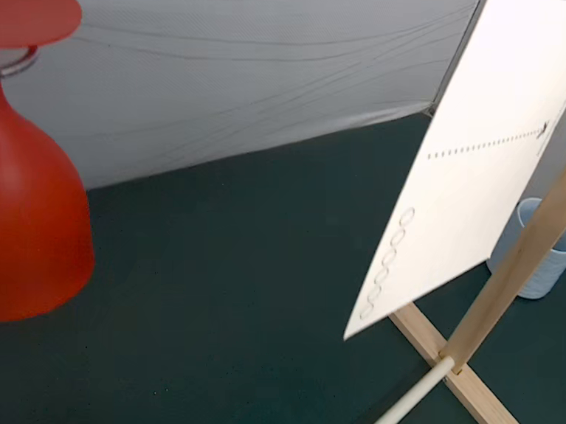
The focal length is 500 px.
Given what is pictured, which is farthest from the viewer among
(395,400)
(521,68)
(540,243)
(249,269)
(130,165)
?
(130,165)

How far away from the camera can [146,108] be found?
0.559m

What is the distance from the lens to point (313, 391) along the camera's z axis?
1.551ft

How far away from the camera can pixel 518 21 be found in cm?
14.3

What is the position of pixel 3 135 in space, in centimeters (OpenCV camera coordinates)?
(-13.4, -3.6, 29.6)

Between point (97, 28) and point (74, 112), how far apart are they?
0.084 m

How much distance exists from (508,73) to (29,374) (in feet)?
1.422

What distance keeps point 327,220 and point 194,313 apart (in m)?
0.193

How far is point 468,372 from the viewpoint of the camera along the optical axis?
495mm

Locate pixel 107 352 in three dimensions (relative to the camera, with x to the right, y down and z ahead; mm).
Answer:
(-140, 112, 476)

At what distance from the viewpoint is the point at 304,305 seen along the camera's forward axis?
1.752ft

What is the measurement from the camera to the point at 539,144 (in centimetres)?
19.8

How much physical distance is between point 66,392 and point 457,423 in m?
0.342

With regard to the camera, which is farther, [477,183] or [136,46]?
[136,46]

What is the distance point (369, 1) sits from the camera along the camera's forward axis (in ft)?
1.995

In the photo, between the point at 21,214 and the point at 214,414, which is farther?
the point at 214,414

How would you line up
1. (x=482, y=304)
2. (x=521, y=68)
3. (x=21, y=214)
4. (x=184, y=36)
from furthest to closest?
1. (x=184, y=36)
2. (x=482, y=304)
3. (x=21, y=214)
4. (x=521, y=68)

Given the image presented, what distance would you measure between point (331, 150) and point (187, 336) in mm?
328

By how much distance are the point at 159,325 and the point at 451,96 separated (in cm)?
40.5

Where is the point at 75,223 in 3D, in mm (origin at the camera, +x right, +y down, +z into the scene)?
(-116, 7, 337)

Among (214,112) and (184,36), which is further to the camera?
(214,112)

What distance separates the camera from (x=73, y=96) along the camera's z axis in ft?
1.664

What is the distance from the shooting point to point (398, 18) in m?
0.659
